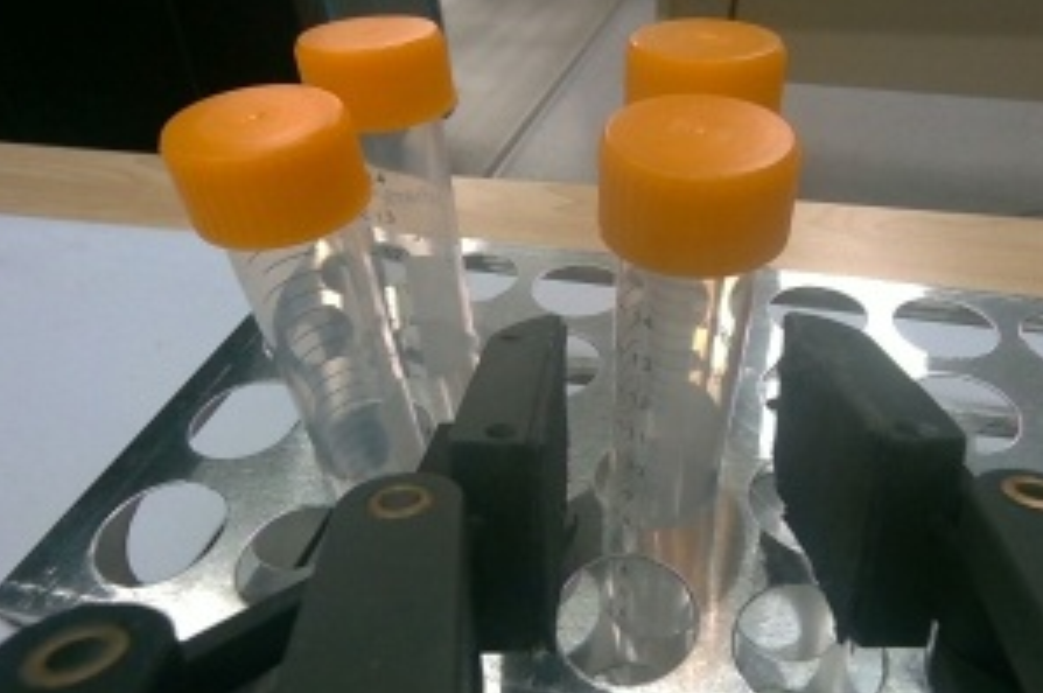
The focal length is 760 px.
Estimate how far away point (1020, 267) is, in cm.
32.2
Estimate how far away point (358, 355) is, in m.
0.10
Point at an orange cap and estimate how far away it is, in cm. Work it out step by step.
Location: (698, 152)
Edges: (600, 185), (796, 185)
Size in the image = 796 - 600 = 196 px
Physical size ≈ 1.8 cm
Distance = focal length * physical size / size in the image = 760 * 1.8 / 196 = 7.0 cm
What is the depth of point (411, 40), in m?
0.10
